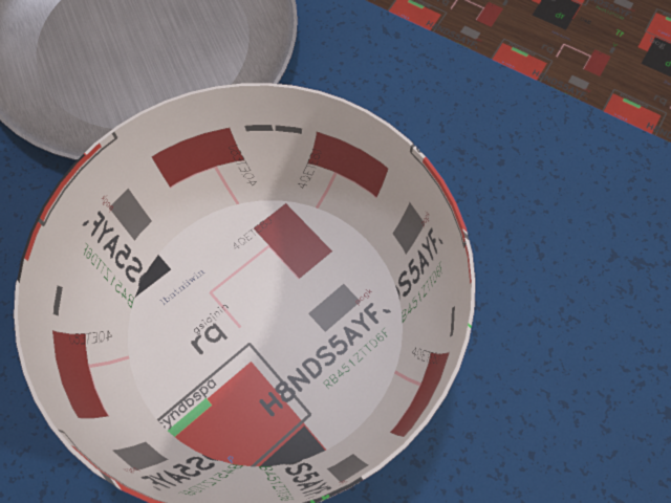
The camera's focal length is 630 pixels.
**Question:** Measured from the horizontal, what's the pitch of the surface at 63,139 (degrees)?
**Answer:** 22 degrees

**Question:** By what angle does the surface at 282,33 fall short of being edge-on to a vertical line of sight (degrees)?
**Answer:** 63 degrees

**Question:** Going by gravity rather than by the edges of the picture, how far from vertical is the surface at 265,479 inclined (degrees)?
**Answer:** 30 degrees

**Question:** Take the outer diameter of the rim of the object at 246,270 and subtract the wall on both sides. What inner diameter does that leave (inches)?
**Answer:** 6.3 inches

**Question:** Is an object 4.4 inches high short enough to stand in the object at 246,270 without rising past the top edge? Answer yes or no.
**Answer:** No

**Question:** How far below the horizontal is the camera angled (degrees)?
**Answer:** 68 degrees

